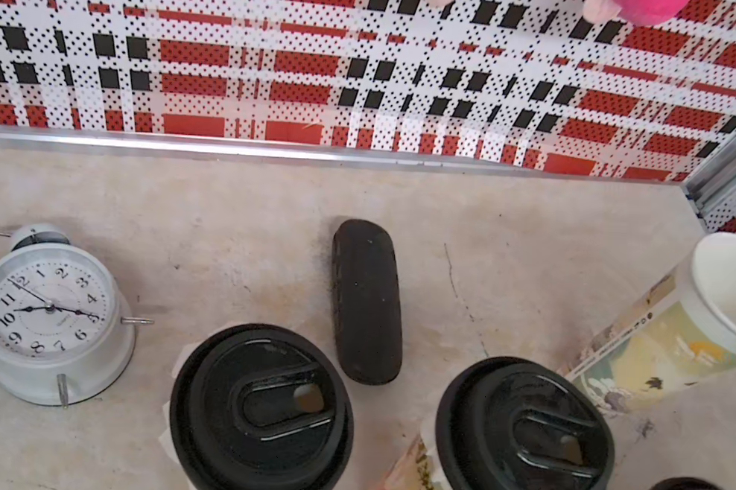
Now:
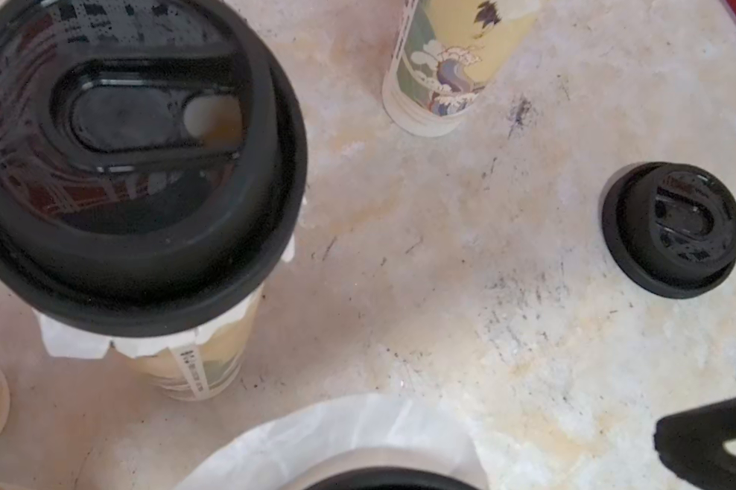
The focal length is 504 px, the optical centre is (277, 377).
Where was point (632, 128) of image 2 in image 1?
[724, 465]
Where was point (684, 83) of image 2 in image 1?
out of view
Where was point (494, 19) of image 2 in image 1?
[658, 387]
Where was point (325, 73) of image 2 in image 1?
hidden
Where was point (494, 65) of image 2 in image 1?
[644, 404]
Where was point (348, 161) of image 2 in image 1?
hidden
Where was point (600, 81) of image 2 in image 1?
[704, 425]
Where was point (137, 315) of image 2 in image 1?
out of view
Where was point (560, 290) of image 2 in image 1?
out of view
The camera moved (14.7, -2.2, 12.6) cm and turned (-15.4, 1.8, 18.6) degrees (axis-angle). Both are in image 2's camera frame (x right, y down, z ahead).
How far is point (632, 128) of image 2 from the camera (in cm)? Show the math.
Match in image 1: (724, 465)
Lens distortion: small, but non-square pixels can throw off triangulation
Depth ≈ 35.7 cm
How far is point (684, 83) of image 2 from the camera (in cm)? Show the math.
Match in image 1: out of view, so can't triangulate
Depth ≈ 36.9 cm
